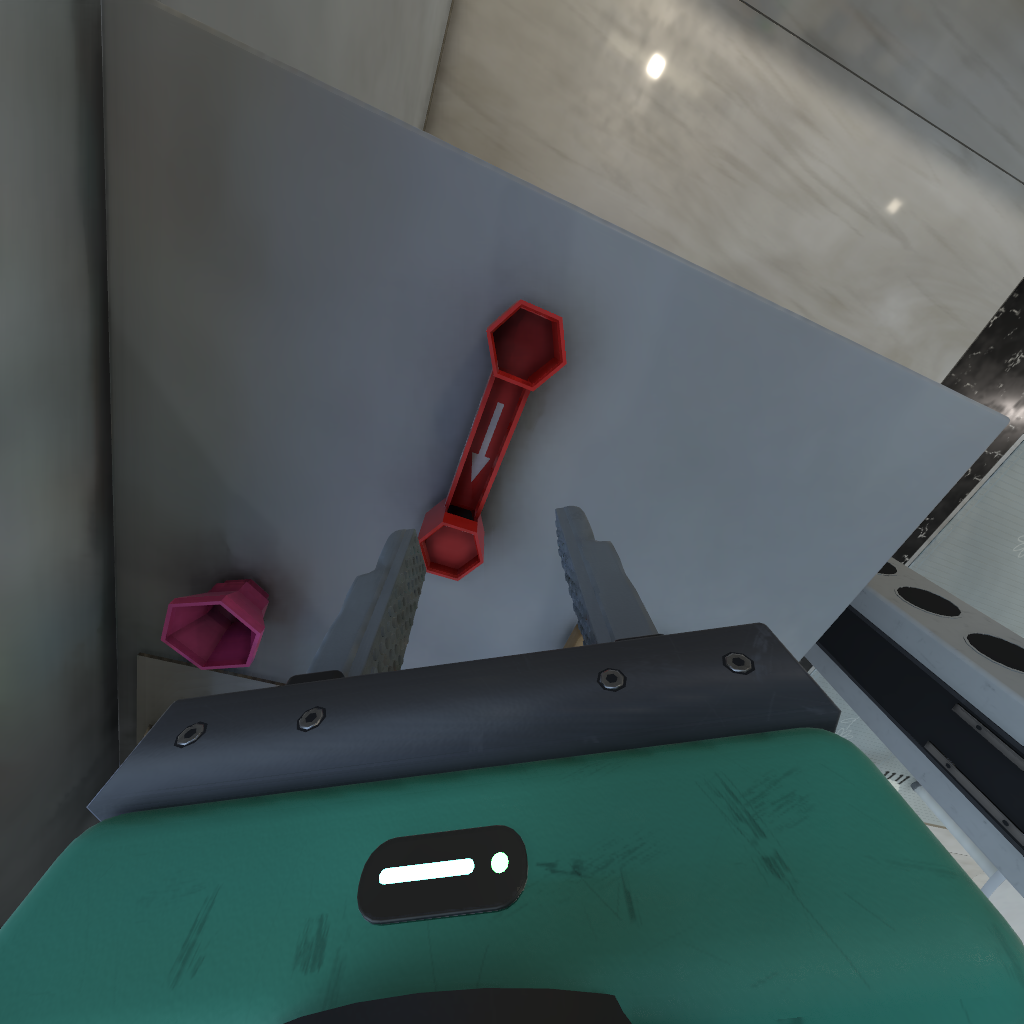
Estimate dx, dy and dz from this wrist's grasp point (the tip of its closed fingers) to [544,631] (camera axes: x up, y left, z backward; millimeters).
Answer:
(-89, -36, -183)

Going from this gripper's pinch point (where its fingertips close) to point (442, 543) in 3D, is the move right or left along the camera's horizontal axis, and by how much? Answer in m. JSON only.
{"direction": "left", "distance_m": 0.034}

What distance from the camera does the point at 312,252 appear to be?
22.5cm

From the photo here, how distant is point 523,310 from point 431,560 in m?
0.155

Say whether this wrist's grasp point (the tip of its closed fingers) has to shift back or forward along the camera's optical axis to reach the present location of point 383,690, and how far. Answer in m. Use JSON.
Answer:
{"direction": "back", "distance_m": 0.091}

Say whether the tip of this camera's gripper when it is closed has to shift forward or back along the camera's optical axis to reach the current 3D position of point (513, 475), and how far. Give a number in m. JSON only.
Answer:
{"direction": "forward", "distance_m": 0.122}

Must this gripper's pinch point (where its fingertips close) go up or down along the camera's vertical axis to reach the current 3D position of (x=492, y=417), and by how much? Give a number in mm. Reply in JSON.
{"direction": "up", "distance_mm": 67}

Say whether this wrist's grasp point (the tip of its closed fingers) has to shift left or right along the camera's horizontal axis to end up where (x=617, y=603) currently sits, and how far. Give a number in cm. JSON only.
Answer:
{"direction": "right", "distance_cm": 3.5}

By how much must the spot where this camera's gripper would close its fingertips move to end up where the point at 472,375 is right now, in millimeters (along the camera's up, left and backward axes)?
(95, 15, -92)

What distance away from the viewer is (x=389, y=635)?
116 millimetres

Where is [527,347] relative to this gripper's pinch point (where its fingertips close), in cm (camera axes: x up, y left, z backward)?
(10.1, -1.8, -6.3)

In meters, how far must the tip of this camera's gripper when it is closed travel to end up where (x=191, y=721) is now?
0.106

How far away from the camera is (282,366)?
0.817ft

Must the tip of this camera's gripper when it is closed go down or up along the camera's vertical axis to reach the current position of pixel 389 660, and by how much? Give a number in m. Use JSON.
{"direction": "down", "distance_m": 0.029}

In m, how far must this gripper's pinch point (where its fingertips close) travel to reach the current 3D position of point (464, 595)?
0.175

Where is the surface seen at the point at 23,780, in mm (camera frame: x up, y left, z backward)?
(-194, 353, -301)

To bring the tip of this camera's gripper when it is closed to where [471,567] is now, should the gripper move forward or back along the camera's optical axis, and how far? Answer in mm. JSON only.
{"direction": "forward", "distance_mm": 95}

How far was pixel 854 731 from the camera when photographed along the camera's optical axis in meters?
1.550
